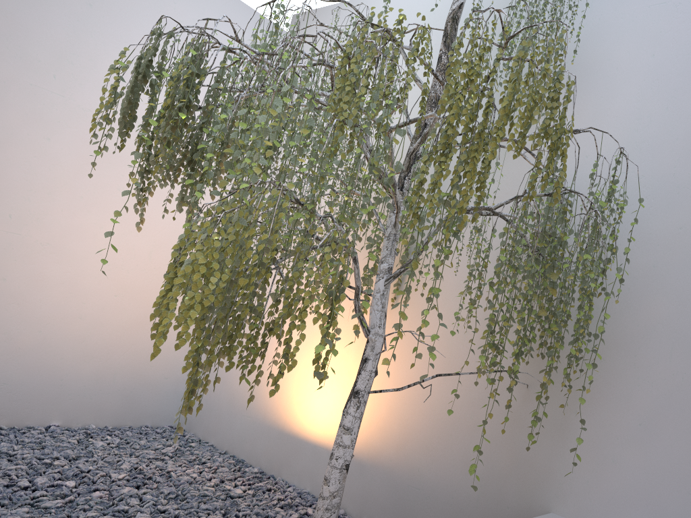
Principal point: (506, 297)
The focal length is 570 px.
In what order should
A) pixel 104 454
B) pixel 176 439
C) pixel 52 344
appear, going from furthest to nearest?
pixel 52 344, pixel 104 454, pixel 176 439

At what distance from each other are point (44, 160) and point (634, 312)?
3.62m

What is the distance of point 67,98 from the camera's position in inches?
138

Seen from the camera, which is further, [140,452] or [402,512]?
[140,452]

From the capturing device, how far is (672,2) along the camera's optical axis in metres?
2.77

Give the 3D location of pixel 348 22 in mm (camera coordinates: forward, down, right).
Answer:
(4194, -2032, -1197)

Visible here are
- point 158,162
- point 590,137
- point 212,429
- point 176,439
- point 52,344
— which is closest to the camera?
point 176,439

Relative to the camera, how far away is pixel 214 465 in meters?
3.57

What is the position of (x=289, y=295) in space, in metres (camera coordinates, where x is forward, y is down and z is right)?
(1.72, -0.01, -0.65)

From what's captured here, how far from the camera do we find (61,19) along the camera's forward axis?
3417 millimetres

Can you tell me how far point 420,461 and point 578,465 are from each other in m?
0.92

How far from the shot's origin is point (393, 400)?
3.22m

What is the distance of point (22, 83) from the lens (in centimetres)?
331

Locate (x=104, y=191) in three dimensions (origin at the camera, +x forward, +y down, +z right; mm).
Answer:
(3724, -692, -2641)

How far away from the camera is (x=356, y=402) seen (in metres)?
2.61

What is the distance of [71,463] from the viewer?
3119mm

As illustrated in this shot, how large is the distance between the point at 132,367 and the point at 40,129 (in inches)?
64.1

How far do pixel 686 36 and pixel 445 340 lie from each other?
6.31 ft

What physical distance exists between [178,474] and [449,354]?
67.8 inches

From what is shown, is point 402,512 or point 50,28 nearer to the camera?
point 402,512

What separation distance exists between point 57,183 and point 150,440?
68.9 inches

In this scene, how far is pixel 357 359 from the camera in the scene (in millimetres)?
3441

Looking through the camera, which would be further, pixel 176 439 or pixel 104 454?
pixel 104 454
